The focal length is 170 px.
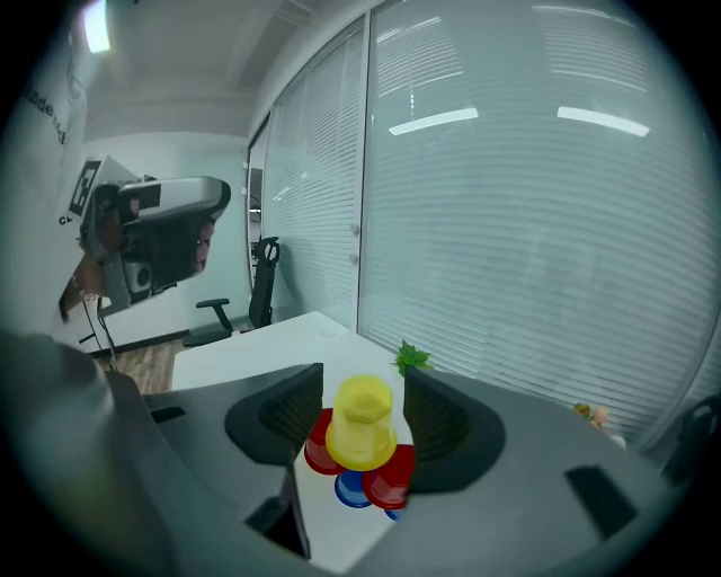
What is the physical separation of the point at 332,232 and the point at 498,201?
54.6 cm

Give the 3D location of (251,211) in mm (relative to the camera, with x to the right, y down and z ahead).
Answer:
(-1371, -943, 1807)

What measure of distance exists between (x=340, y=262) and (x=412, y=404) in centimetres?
59.5

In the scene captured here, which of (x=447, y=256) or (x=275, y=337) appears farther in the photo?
(x=275, y=337)

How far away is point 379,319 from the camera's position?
0.559 m

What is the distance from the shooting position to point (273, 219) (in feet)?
3.497

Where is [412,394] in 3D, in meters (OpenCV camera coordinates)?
(0.027, 0.058, 0.081)

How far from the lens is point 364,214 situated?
521mm

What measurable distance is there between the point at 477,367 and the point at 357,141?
782mm

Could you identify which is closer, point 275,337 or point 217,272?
point 275,337

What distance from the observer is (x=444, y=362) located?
42.3 centimetres

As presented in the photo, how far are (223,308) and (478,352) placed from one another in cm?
249.6

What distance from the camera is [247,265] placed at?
193.7 centimetres

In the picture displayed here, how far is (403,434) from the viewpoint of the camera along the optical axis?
0.263m

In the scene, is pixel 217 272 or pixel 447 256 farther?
pixel 217 272

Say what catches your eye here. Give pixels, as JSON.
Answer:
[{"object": "blue cup", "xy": [350, 491]}, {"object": "top yellow cup", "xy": [363, 427]}]

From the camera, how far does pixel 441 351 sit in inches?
16.81

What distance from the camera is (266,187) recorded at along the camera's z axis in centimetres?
110.3
